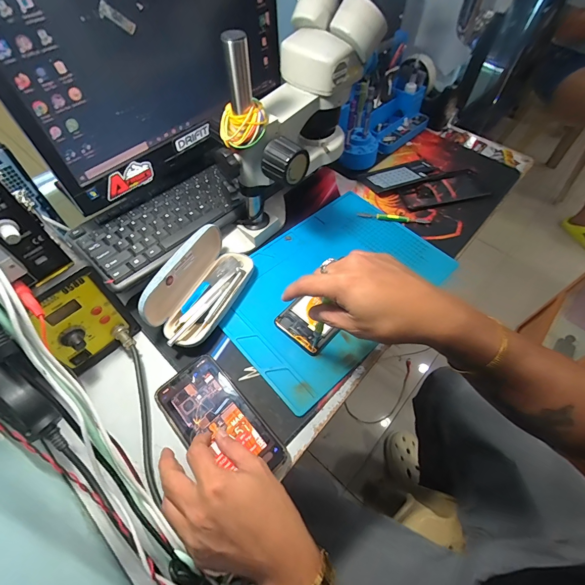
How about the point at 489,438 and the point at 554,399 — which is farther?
the point at 489,438

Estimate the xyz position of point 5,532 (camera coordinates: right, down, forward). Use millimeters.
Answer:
(-201, 168, 226)

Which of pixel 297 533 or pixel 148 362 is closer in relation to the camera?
pixel 297 533

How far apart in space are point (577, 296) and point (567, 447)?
32.46 inches

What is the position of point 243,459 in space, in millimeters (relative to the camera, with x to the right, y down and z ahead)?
(-47, 160, 310)

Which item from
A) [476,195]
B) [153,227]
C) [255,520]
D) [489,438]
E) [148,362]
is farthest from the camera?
[476,195]

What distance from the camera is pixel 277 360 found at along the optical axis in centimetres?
41.3

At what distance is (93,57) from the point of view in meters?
0.339

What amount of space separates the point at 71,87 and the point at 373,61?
1.574 feet

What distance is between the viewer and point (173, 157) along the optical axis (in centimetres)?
46.5

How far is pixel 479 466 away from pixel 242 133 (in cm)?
60.4

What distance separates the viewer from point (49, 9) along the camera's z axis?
0.295 metres

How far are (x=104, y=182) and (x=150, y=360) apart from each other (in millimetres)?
236

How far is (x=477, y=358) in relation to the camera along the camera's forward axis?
0.272 meters

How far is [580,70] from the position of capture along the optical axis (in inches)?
54.66

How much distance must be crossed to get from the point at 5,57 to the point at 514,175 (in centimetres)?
77.6

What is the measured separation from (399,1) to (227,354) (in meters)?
0.662

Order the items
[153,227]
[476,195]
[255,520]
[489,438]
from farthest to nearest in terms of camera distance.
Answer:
[476,195]
[489,438]
[153,227]
[255,520]

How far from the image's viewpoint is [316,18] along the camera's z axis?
390 mm

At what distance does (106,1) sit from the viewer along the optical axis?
322 millimetres

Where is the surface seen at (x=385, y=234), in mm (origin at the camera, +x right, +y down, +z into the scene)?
(153, -97, 535)

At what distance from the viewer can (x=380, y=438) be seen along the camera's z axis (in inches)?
39.74

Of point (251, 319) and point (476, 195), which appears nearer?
point (251, 319)
